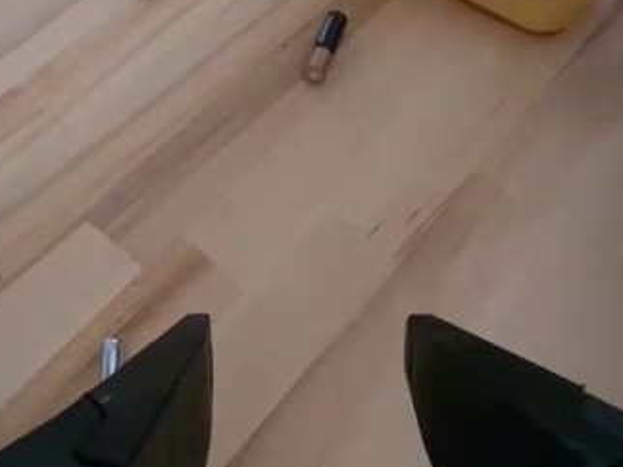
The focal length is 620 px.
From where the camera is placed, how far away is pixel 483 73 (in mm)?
386

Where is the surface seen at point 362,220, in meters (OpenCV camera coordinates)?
(0.026, -0.007, 0.332)

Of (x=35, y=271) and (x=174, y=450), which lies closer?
(x=174, y=450)

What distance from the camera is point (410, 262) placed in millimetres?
324

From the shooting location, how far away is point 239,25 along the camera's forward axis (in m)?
0.38

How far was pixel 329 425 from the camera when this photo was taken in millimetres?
283

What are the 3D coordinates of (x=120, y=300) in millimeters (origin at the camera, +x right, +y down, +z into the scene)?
(-93, 33, 296)

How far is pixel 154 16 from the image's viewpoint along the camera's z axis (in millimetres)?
377

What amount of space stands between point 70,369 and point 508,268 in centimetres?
22.2

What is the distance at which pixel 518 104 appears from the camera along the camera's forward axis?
378 mm

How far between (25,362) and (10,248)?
0.197 feet

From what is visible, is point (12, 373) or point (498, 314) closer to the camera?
point (12, 373)

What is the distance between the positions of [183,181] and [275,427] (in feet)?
0.45

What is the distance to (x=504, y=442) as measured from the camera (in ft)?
0.25

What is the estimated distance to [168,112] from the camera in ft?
1.14

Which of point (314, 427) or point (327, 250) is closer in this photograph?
point (314, 427)

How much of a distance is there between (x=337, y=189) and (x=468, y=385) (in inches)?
10.14

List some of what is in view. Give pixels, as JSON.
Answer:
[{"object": "thin battery", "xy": [110, 358]}]
